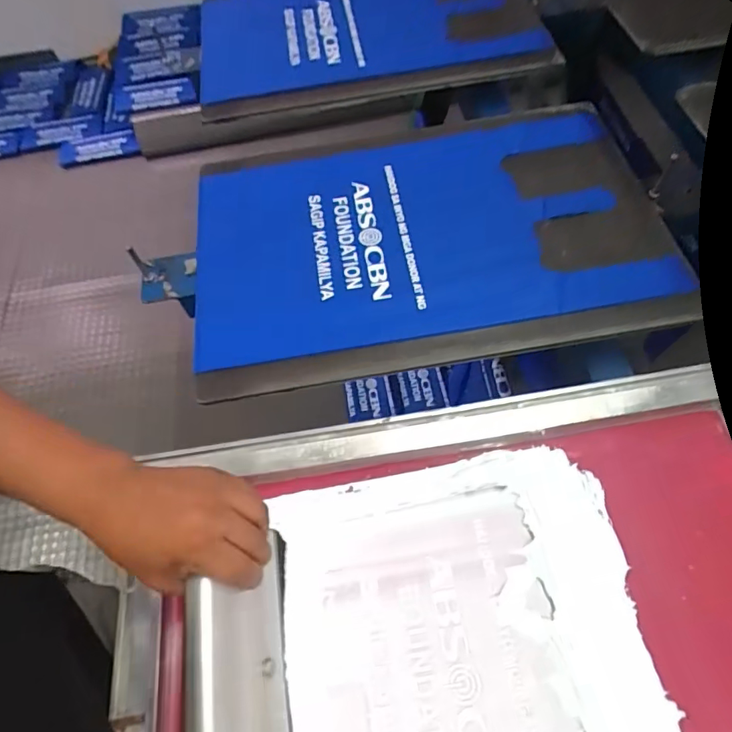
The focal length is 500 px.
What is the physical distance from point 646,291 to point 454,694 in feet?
1.547

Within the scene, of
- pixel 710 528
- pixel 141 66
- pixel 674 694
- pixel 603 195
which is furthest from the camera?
pixel 141 66

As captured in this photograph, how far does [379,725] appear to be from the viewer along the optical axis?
40.7 centimetres

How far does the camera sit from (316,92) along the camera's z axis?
32.25 inches

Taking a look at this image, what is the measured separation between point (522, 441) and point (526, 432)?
17 mm

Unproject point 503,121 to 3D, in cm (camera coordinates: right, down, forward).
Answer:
(20.0, -35.6, 72.8)

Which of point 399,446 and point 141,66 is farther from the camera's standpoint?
point 141,66

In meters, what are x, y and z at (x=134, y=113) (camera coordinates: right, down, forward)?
(-0.975, -1.062, 2.106)

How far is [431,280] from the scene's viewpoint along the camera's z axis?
63.9 cm

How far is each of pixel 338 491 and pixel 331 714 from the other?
184mm

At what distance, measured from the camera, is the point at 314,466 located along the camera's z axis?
1.661 ft

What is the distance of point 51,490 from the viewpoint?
0.334 metres

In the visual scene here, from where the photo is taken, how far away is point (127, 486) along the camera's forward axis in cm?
34.5

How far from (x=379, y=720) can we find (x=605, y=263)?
54.0 cm

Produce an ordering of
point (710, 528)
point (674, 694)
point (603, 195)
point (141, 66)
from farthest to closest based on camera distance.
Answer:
point (141, 66)
point (603, 195)
point (710, 528)
point (674, 694)

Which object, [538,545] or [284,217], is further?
[284,217]

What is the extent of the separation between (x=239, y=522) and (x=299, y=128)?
1941mm

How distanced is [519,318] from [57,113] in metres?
2.554

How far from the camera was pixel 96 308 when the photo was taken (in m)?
1.707

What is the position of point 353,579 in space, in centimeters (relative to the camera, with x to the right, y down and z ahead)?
(-1.1, 19.7, 46.4)

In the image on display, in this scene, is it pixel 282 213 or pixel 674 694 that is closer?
pixel 674 694

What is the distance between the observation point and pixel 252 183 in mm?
730

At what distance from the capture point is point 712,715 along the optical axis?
0.392m
